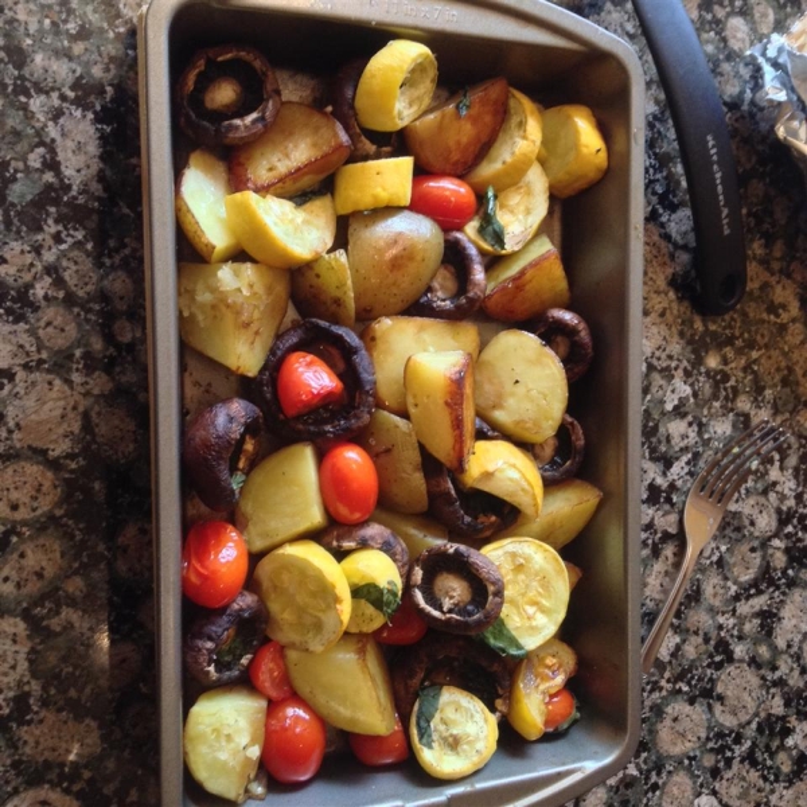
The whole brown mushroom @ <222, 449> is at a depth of 48.4 cm.
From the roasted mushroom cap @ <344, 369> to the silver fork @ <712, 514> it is 19.8 cm.
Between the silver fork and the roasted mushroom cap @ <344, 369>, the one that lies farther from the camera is the silver fork.
